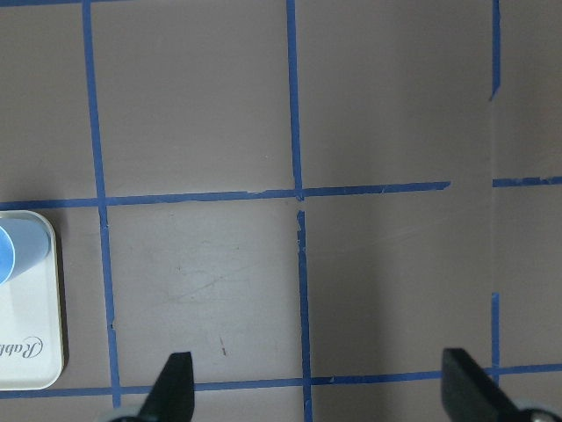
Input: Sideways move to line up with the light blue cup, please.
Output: Estimate: 29.3cm to the left.
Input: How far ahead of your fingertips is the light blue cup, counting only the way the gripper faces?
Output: 27.5cm or so.
